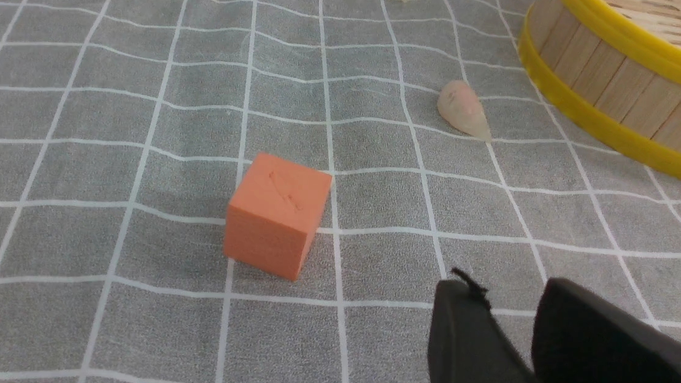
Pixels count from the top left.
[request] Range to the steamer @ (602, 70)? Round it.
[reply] Looks like 33 cm.
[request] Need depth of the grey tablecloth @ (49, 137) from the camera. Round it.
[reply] The depth is 27 cm.
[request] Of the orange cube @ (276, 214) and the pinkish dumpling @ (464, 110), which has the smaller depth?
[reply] The orange cube is closest.
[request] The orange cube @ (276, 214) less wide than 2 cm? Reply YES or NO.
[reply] NO.
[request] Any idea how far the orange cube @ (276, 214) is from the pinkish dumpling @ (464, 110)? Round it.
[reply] Roughly 17 cm.
